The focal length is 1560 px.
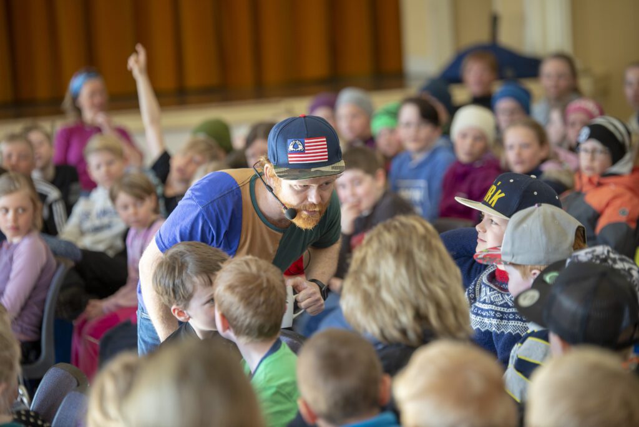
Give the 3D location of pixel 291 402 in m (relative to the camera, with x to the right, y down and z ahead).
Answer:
(-0.07, 0.48, 3.99)

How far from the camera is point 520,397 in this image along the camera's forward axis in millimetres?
3820

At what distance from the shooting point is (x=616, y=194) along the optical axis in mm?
7156

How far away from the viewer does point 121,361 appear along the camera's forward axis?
3156 mm

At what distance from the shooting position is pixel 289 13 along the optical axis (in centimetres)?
1922

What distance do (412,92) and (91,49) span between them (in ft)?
14.6

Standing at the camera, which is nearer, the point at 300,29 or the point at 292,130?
the point at 292,130

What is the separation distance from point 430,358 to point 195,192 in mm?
2172

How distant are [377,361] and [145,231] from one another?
15.8 ft

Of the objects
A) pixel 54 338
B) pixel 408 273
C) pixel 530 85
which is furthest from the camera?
pixel 530 85

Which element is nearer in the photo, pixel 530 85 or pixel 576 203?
pixel 576 203

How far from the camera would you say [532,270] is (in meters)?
4.40

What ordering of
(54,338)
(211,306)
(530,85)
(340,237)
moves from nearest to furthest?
(211,306), (340,237), (54,338), (530,85)

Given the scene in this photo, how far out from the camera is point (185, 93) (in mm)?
18859

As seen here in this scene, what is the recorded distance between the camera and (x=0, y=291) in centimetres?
701

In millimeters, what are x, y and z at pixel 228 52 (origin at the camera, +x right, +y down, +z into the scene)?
(-1124, -1984, 19219)

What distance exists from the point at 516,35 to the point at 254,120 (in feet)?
9.50

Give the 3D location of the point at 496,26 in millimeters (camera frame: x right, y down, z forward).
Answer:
(1783, -1884, 15750)

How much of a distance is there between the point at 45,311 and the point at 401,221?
129 inches

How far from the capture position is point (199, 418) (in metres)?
2.59

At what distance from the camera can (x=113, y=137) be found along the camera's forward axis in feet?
33.2

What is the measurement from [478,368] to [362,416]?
1.44 ft

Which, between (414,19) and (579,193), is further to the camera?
(414,19)
